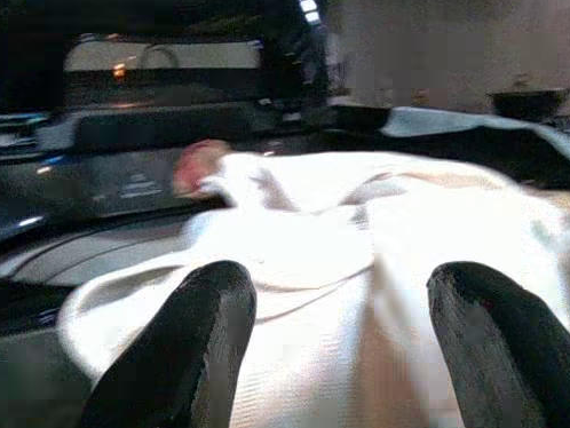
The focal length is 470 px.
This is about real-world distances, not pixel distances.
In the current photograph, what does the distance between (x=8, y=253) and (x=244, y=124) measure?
1.032ft

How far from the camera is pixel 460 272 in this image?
0.093 meters

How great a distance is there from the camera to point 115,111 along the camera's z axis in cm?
55.6

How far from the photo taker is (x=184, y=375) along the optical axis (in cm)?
6.3

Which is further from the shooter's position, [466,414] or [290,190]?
[290,190]

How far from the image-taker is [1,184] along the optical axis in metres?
0.509

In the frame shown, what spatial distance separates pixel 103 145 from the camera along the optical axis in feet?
1.835

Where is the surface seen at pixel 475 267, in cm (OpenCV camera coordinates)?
(3.9, 1.1, 9.3)

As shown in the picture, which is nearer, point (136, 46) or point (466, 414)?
point (466, 414)

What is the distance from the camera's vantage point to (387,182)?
0.279 m

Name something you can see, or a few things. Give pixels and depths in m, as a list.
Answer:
- black washing machine (37, 177): 0.530 m

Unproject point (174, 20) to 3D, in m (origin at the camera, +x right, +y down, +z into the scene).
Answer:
(-0.124, -0.218, 0.540)

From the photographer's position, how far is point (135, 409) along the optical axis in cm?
6.0

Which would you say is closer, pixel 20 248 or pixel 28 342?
pixel 28 342

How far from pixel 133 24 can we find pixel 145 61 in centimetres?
4.5

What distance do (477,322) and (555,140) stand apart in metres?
0.369

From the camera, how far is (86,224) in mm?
574

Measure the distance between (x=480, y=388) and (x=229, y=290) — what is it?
4.8 centimetres
